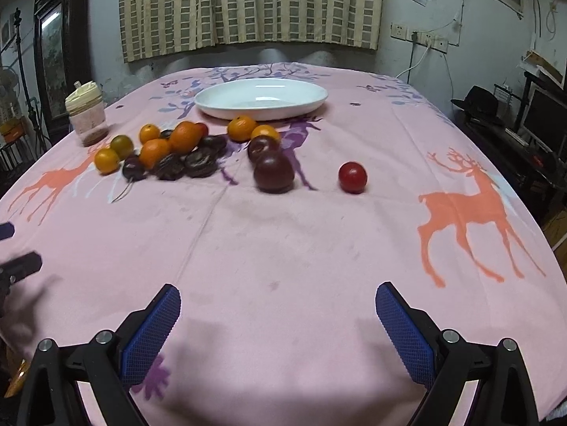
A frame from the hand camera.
Edge to edge, how wide is the red tomato at column 353, row 177 (m)? Answer in JSON. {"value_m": 0.029}
Please compare the round white ceramic plate and the red tomato at column 353, row 177 and say which is nearer to the camera. Answer in JSON. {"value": "red tomato"}
